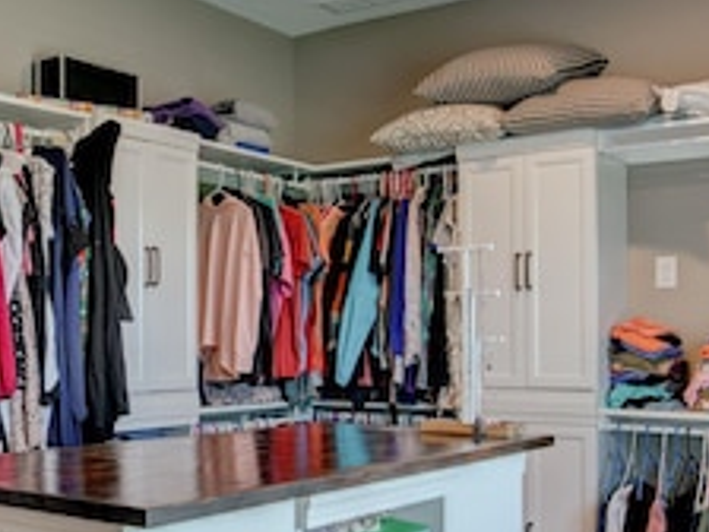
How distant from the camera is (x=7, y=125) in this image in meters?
3.29

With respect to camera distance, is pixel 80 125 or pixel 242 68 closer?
pixel 80 125

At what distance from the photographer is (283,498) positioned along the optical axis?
5.92ft

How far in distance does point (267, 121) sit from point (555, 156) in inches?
48.1

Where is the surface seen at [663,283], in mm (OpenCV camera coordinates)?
(1179, 82, 4381)

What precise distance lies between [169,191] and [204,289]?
1.96 ft

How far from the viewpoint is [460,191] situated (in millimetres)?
4365

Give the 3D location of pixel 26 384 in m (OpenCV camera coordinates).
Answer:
(-1.00, 0.36, 3.10)

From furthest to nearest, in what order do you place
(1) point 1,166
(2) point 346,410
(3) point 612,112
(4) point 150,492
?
(2) point 346,410
(3) point 612,112
(1) point 1,166
(4) point 150,492

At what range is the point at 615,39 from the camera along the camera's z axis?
4.52 m

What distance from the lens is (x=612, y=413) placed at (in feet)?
13.3

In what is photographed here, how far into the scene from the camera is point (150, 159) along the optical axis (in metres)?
3.79

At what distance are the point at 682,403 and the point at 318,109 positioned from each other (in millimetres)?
2222

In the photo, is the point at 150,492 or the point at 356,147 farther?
the point at 356,147

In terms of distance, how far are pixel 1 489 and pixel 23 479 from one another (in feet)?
0.36

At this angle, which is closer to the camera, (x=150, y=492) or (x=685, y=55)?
(x=150, y=492)

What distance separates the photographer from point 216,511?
1642 mm

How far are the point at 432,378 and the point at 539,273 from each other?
620mm

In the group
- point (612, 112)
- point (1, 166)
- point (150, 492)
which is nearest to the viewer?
point (150, 492)

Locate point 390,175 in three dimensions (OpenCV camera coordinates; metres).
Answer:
(0.14, -0.38, 4.67)

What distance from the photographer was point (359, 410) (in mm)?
4663

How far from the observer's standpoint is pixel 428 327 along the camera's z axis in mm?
4408

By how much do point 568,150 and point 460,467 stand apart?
199cm
